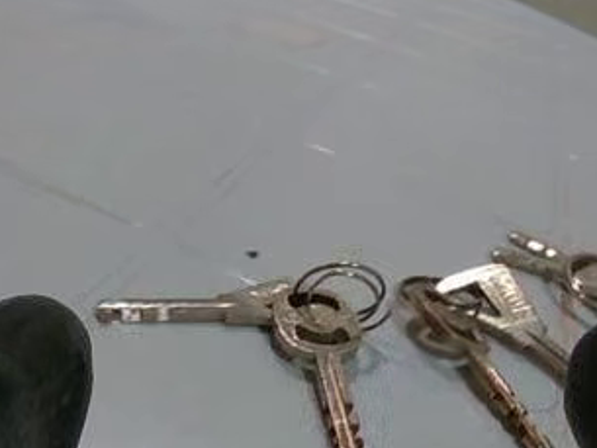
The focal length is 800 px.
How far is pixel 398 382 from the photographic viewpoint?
0.181m

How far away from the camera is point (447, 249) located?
252 millimetres

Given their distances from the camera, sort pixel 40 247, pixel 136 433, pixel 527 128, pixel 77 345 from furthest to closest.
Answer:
pixel 527 128 > pixel 40 247 > pixel 136 433 > pixel 77 345

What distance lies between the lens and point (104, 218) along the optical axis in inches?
8.65

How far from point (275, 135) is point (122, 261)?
0.119 m

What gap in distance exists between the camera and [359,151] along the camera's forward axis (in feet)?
1.028

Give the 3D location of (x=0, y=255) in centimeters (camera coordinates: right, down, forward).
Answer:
(-7.2, 0.8, 19.2)

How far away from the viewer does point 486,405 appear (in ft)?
0.592

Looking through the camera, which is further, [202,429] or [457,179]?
[457,179]

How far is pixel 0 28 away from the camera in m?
0.361

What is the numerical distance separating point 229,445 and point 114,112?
0.577 feet

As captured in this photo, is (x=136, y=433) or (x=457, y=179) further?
(x=457, y=179)

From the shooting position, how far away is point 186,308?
18.2 cm

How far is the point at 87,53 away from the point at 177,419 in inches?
9.39

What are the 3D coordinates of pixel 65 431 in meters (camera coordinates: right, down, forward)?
(-0.027, 0.024, 0.090)

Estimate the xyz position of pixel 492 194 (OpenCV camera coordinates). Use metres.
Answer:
(0.072, -0.011, 0.302)

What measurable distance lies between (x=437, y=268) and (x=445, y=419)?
0.073 metres

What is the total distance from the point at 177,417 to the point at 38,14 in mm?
299

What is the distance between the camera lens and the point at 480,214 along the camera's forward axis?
284 mm

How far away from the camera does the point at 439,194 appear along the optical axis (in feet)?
0.954

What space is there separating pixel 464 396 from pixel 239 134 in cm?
15.3

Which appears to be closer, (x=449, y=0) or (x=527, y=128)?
(x=527, y=128)

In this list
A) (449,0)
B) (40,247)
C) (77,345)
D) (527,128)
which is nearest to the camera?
(77,345)
